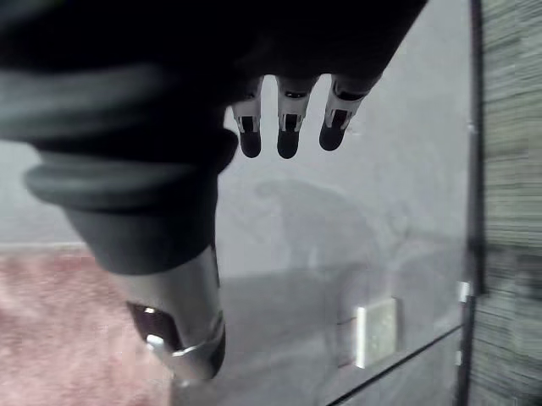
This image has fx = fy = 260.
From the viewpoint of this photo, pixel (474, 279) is 52.7 centimeters away.
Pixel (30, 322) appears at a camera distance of 17.2 centimeters.
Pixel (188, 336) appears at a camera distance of 7.8 centimeters.
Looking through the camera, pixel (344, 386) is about 32.5 centimeters away.
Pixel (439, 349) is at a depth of 44.5 centimeters.
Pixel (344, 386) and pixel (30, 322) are 33.6 centimeters apart.
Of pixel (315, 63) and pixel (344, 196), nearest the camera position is pixel (315, 63).
